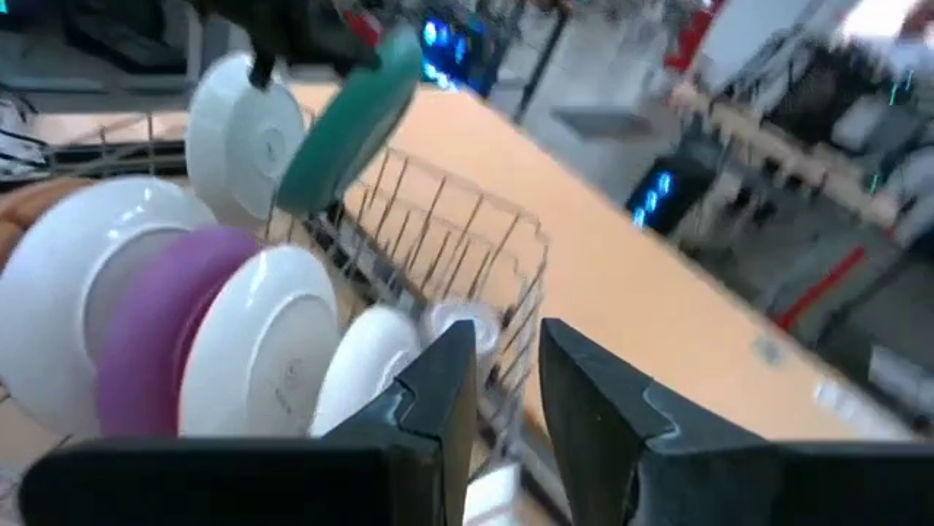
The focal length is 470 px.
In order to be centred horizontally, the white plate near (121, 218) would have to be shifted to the right.
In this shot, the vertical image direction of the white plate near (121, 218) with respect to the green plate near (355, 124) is down.
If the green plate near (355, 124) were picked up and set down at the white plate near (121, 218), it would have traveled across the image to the left.
